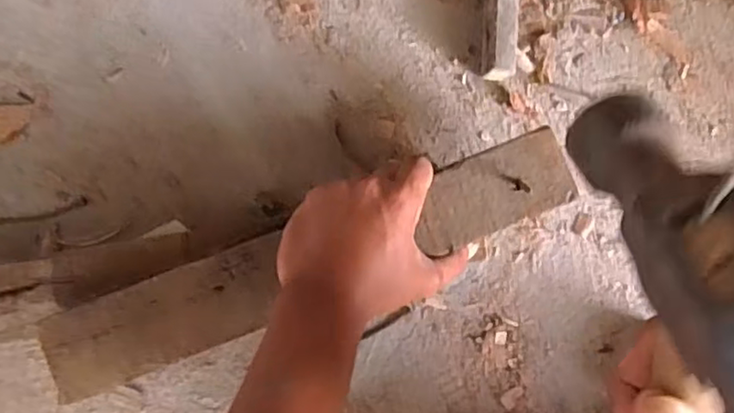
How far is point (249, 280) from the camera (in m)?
0.444
